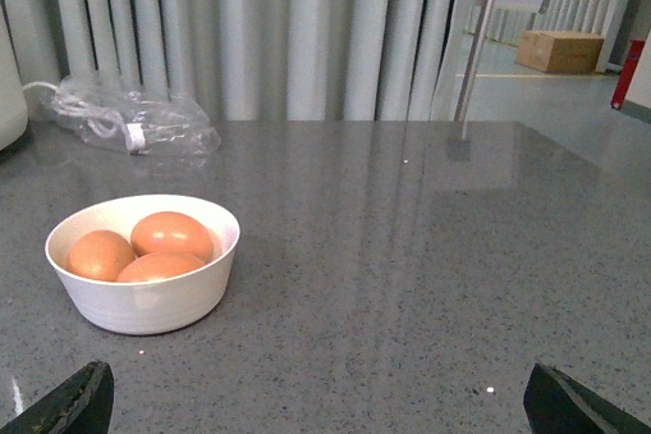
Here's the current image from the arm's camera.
Query: Sideways adjustment for the bowl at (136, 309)? A rough figure will do.
Result: Should be 0.08 m left.
Query: Please say if the egg at (161, 232) is on the left or right of the tool.
Result: Hmm, left.
Query: would 0.07 m of forward travel leave the gripper short of the bowl
Result: yes
Query: From the fingertips, how far forward (along the gripper axis) is the egg at (161, 232)? A rough figure will do.
Result: Still 0.23 m.
